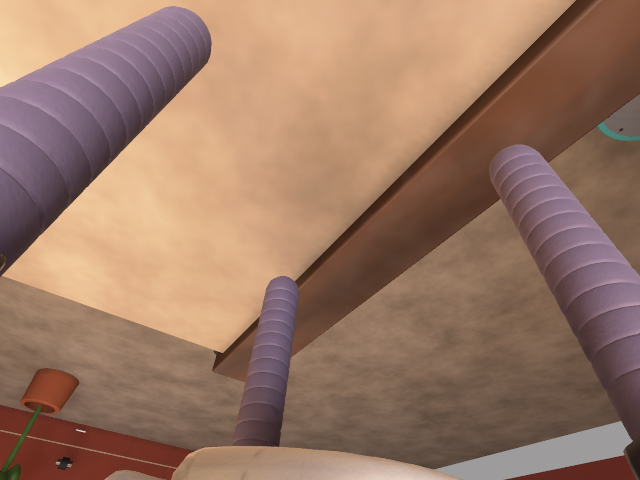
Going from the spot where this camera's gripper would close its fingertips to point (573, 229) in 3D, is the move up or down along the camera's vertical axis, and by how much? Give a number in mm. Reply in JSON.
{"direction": "down", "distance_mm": 22}

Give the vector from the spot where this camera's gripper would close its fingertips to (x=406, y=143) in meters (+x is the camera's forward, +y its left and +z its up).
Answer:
(0.028, -0.038, 0.022)

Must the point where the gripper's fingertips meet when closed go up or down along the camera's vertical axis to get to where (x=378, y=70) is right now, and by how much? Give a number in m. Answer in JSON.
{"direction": "up", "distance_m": 0.046}

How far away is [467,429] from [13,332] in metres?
3.419

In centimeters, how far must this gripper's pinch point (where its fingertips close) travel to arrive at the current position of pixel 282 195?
5.8

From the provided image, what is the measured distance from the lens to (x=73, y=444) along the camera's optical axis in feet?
10.635

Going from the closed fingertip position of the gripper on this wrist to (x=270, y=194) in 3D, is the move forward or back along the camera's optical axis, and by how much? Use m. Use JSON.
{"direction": "forward", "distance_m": 0.053}

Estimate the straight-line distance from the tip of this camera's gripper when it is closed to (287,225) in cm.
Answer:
7.3

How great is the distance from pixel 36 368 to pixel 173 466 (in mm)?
1808

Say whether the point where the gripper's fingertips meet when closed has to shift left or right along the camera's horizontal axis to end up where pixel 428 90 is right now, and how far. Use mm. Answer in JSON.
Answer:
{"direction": "right", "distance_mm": 43}

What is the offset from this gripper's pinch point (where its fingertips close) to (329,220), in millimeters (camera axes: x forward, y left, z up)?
(63, -2, -13)

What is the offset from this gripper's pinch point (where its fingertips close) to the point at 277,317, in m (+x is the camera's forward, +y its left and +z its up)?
(0.016, 0.023, -0.059)

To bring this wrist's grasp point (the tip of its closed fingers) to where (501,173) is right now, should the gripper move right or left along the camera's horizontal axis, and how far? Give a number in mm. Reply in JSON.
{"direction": "right", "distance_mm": 56}

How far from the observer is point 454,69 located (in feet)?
0.469

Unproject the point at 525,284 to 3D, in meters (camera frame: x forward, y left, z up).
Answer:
(1.643, -0.971, -0.210)

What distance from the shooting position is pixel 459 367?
221.4 cm

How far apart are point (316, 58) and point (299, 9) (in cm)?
1.8

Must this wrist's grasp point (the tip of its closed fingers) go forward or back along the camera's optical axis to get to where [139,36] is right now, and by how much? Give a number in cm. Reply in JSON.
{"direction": "back", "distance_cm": 6.5}

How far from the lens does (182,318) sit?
0.921 ft

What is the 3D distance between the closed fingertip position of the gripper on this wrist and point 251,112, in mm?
54
